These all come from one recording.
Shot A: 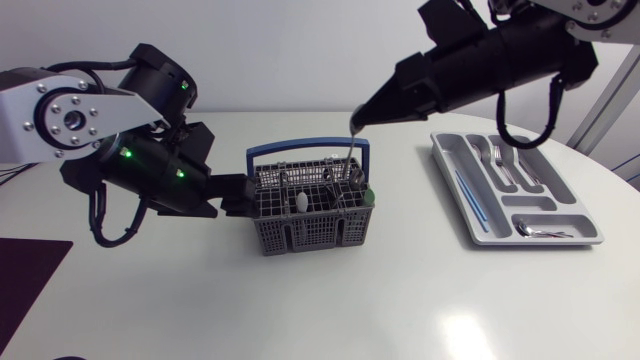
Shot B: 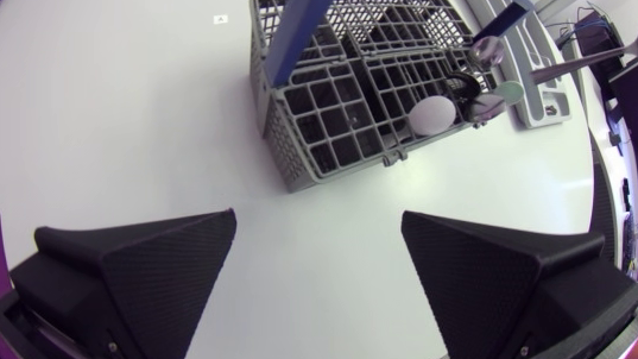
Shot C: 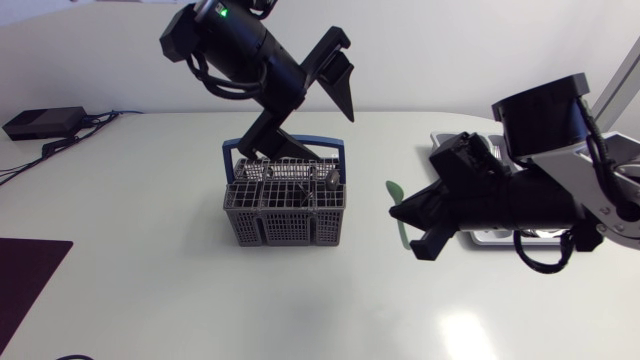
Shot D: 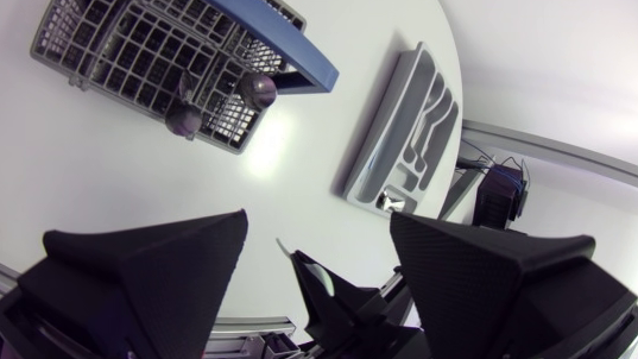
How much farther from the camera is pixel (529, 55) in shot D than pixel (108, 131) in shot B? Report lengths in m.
0.352
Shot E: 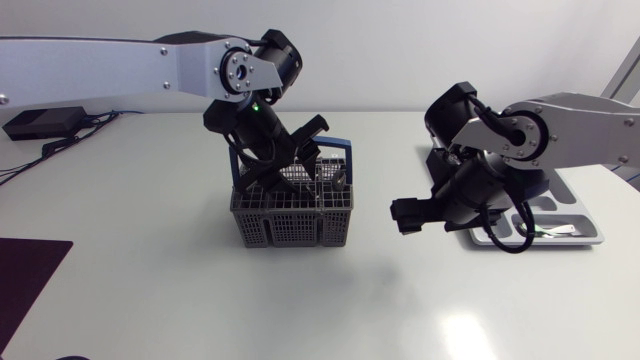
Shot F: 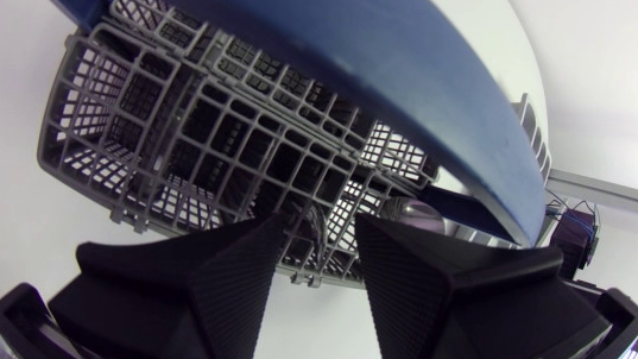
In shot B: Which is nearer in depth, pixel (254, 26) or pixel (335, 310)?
pixel (254, 26)
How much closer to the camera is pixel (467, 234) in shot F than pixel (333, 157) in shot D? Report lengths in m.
0.098
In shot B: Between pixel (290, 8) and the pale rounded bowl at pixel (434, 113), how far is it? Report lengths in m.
0.111
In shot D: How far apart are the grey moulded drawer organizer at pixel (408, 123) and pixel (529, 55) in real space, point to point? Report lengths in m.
0.532
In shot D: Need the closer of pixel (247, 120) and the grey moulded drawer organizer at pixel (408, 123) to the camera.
pixel (247, 120)
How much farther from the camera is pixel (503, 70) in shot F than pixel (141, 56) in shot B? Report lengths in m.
0.154
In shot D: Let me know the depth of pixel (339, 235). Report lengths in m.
0.555
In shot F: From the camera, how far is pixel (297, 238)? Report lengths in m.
0.145
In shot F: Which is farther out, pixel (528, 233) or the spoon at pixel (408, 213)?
spoon at pixel (408, 213)
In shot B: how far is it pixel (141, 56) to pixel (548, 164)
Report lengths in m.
0.722
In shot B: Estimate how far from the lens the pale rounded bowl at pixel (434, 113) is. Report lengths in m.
0.161
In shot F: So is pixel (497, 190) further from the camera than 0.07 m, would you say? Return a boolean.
False
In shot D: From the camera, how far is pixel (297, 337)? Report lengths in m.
0.581
